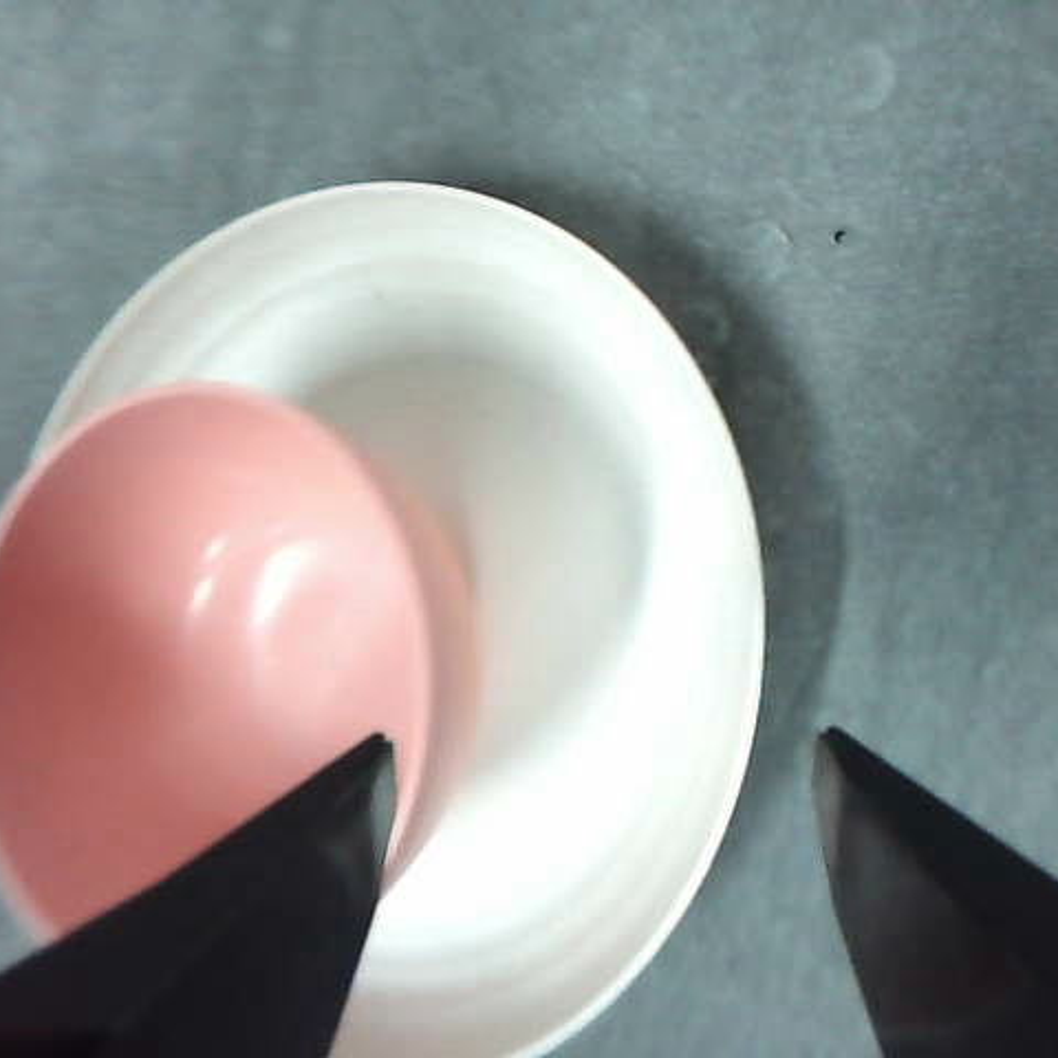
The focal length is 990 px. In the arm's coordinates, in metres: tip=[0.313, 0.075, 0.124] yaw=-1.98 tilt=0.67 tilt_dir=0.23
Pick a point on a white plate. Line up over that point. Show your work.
White plate: pixel (481, 353)
Going straight down, the gripper lands at: (764, 736)
Offset right in the image ≈ -0.076 m
Offset up in the image ≈ 0.089 m
Image right, in the arm's axes = (cos(yaw), sin(yaw)) = (cos(-1.98), sin(-1.98)) = (-0.398, -0.917)
Image up, in the arm's axes = (-sin(yaw), cos(yaw)) = (0.917, -0.398)
Move = offset right × image right + offset up × image up = -0.076 × (-0.398, -0.917) + 0.089 × (0.917, -0.398) = (0.112, 0.034) m
Goal = tip + move = (0.313, 0.075) + (0.112, 0.034) = (0.425, 0.109) m
Distance to move = √(0.112² + 0.034²) = 0.117 m
Lined up before moving (within 0.02 m)? 0.117 ≥ 0.02, so no
